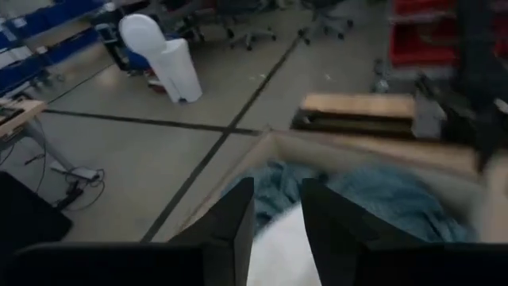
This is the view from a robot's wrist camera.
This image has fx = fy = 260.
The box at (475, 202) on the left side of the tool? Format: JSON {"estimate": false}
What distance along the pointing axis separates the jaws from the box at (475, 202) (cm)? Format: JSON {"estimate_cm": 14.3}
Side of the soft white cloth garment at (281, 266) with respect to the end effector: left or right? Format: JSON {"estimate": "right"}
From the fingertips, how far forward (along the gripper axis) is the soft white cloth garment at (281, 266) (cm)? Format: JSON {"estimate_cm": 10.3}
